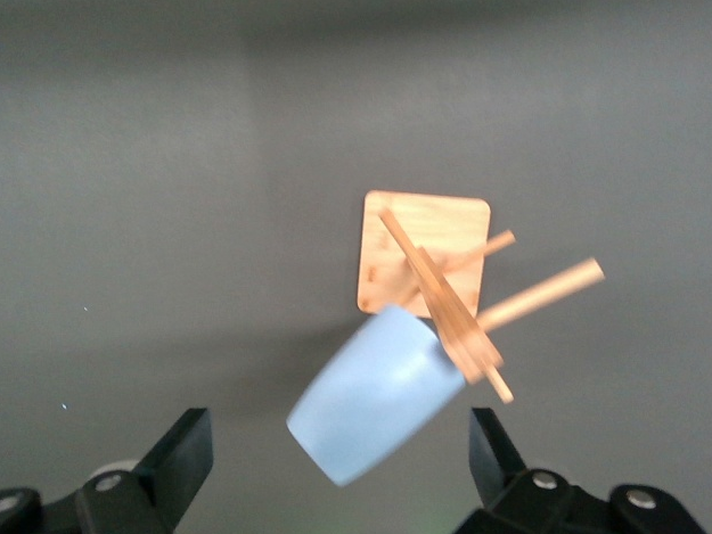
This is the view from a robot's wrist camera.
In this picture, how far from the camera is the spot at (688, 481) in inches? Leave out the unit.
25.5
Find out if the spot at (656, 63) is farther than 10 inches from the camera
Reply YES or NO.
YES
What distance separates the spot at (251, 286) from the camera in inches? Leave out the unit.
23.9
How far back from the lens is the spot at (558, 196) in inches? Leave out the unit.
22.8
